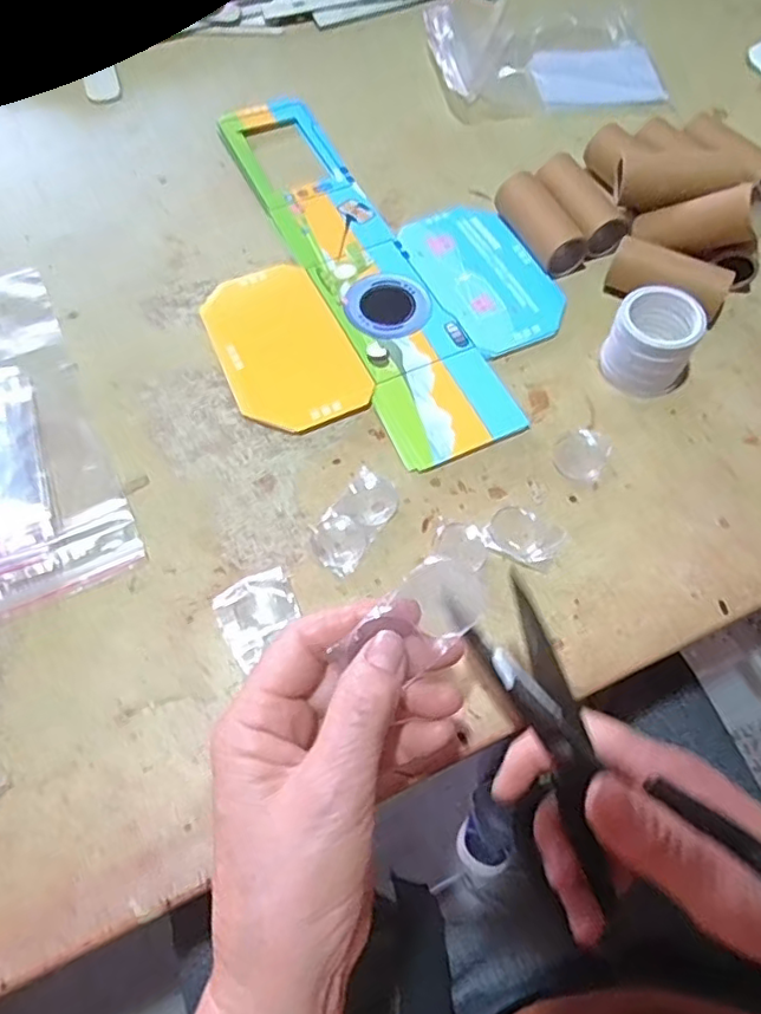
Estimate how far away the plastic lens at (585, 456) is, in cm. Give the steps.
Edges: (553, 453), (610, 453)
Actual size ≈ 3.3 cm
Apparent size = 610 - 553 = 57 px
Focal length ≈ 670 px
Distance from the camera = focal length * actual size / apparent size = 670 * 3.3 / 57 = 38.8 cm
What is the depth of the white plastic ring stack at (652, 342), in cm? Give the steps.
Edges: (676, 288), (626, 394)
Actual size ≈ 6.9 cm
Apparent size = sqrt((676 - 626)^2 + (394 - 288)^2) = 117 px
Distance from the camera = focal length * actual size / apparent size = 670 * 6.9 / 117 = 39.5 cm
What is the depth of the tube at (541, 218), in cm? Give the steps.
Edges: (505, 180), (577, 268)
Actual size ≈ 7.7 cm
Apparent size = sqrt((577 - 505)^2 + (268 - 180)^2) = 114 px
Distance from the camera = focal length * actual size / apparent size = 670 * 7.7 / 114 = 45.3 cm
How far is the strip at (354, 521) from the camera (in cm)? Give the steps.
Edges: (385, 477), (322, 566)
Actual size ≈ 6.0 cm
Apparent size = sqrt((385 - 322)^2 + (566 - 477)^2) = 109 px
Distance from the camera = focal length * actual size / apparent size = 670 * 6.0 / 109 = 36.9 cm
